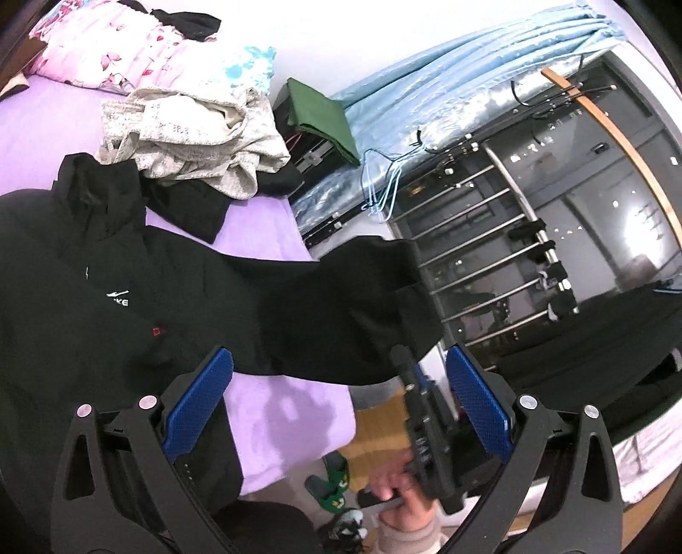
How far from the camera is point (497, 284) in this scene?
36.30 inches

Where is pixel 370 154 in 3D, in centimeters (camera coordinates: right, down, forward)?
(14.2, -53.1, 103.9)

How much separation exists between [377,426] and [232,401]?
945mm

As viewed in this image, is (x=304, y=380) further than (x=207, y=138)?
Yes

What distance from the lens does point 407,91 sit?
0.972m

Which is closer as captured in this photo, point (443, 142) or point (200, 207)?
point (200, 207)

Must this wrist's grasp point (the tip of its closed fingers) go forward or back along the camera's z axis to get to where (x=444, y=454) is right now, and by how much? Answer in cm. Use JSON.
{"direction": "forward", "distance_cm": 3.3}

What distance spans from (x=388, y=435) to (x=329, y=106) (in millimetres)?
1595

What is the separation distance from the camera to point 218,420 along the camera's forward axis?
37.8 centimetres

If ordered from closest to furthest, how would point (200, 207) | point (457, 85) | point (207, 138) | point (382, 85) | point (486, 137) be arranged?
point (207, 138) < point (200, 207) < point (486, 137) < point (457, 85) < point (382, 85)

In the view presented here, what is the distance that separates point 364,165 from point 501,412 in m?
1.119

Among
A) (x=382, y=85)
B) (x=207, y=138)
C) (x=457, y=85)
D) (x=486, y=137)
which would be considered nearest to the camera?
(x=207, y=138)

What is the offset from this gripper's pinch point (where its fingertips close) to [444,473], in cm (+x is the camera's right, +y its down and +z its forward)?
(8.2, 11.3, 1.7)

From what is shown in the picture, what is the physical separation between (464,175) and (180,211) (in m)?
1.097

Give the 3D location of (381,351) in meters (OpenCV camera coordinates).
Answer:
(0.041, 0.068, 0.235)

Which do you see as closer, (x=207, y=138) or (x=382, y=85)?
(x=207, y=138)

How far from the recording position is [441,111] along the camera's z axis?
86.6cm

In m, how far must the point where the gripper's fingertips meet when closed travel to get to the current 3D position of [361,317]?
0.119

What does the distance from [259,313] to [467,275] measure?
85.0 centimetres

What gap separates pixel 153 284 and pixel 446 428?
0.464 meters

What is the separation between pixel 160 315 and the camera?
0.362 metres

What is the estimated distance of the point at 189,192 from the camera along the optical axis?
497mm

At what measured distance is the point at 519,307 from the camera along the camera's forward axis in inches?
33.41

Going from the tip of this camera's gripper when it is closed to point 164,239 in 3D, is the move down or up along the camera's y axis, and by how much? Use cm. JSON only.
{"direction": "up", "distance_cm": 10.8}

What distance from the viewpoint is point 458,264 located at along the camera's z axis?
40.58 inches

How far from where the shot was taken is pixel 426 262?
1107 mm

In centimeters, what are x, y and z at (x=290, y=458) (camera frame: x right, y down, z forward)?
(-9.5, 37.1, 44.8)
